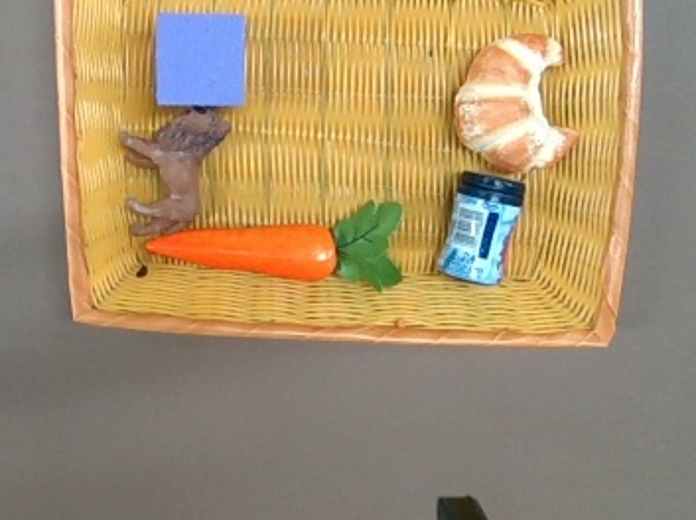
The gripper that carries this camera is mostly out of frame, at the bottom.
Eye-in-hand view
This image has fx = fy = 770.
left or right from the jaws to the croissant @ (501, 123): Right
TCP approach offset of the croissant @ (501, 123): 38.0 centimetres
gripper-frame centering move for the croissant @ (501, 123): 17.8 centimetres to the right, 9.4 centimetres up
